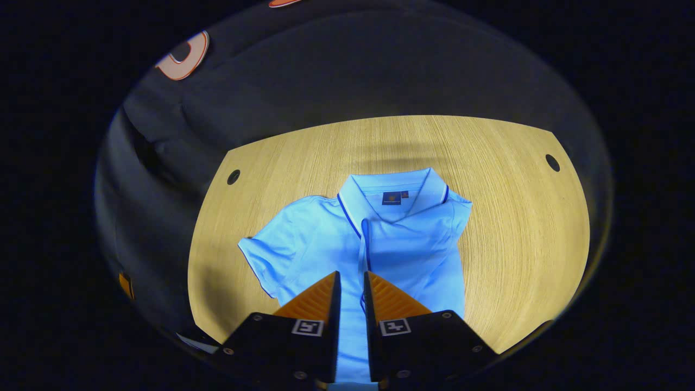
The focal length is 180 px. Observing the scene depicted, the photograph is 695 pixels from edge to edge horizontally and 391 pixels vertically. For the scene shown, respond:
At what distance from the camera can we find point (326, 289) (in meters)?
0.113

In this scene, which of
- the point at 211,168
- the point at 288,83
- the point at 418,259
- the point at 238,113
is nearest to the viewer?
the point at 418,259

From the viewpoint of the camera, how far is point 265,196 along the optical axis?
351mm

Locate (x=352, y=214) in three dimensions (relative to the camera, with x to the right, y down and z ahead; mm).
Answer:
(7, 24, 260)

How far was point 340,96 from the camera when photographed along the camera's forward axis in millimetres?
300

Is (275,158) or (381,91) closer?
(381,91)

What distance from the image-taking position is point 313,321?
2.59 inches

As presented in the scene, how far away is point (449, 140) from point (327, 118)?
284 mm

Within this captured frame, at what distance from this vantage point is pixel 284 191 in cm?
34.0

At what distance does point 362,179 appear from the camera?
28.9cm

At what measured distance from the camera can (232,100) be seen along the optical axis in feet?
0.874

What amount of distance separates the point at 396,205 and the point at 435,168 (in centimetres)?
11.0

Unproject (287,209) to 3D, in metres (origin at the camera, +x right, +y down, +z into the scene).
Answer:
(-0.109, 0.019, 0.298)

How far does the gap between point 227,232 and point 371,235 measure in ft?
1.114

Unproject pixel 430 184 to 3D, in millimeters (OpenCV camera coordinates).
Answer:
(128, -28, 247)

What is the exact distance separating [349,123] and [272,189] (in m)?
0.259

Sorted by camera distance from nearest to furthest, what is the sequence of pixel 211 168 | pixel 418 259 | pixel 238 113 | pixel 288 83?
pixel 418 259 < pixel 288 83 < pixel 238 113 < pixel 211 168

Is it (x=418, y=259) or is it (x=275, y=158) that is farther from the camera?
(x=275, y=158)

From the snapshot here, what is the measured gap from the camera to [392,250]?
0.716ft

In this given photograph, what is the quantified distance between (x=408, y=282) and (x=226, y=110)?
54.3cm

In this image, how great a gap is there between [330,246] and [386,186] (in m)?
0.138

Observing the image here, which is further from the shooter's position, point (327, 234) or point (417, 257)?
point (327, 234)

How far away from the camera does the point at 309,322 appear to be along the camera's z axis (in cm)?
6.5
